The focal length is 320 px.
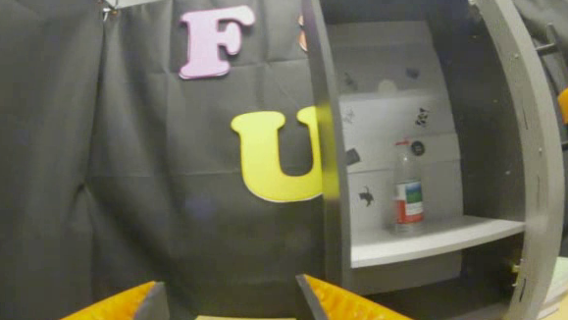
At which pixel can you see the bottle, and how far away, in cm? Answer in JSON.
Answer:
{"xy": [408, 187], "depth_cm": 63.6}

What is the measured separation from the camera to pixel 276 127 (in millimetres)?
978

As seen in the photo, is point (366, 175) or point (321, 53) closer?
point (321, 53)

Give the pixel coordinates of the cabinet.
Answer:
(326, 132)

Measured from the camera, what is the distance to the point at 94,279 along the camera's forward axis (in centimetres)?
90.0

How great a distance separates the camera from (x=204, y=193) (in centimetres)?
96.2

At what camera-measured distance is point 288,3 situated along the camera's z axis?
1.107 meters

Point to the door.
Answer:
[537, 125]

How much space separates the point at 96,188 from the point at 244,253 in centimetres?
56.8

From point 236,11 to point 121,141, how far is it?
0.723 meters

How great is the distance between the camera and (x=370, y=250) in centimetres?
57.3

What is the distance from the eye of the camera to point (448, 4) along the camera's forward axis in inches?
25.58

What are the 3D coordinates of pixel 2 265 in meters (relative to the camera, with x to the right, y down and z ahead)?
(-0.708, 0.358, 0.518)

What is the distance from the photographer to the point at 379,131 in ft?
2.682

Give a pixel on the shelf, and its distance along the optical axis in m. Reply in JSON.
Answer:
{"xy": [434, 240], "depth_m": 0.576}

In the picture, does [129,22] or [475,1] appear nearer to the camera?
[475,1]

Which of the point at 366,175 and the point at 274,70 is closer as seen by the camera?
the point at 366,175

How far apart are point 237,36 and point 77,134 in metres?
0.725

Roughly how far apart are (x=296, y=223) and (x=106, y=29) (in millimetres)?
1164

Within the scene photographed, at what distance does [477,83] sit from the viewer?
24.96 inches

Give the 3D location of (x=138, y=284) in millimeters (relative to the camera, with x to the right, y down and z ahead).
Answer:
(-478, 511, 919)
